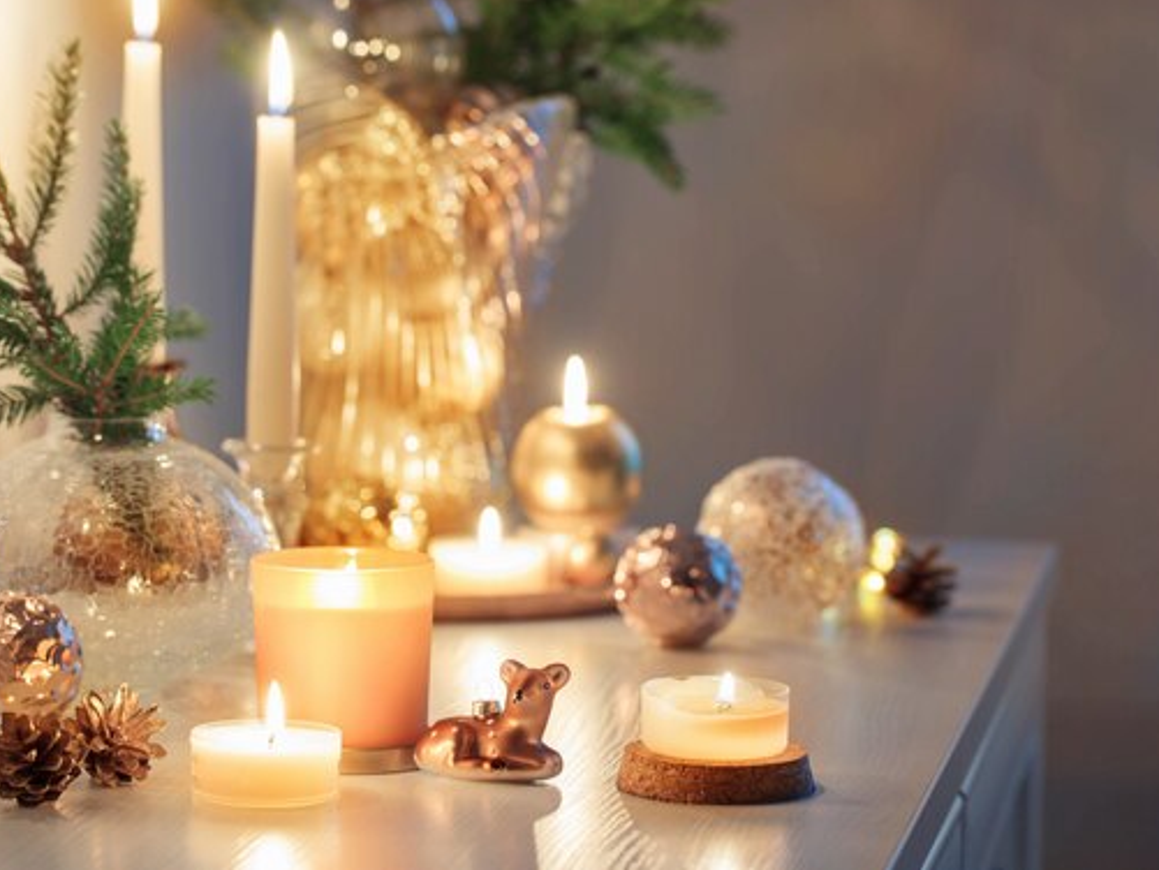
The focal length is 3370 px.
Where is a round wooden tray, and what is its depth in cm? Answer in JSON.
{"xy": [715, 778], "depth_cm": 125.1}
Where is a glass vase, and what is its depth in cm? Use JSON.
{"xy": [419, 301], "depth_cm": 182.3}
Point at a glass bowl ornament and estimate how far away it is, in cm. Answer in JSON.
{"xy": [130, 544], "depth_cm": 137.3}
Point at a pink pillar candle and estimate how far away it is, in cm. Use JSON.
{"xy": [348, 639], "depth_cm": 130.9}
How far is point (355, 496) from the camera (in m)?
1.716
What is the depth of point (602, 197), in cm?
244.1
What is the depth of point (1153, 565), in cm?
236.2
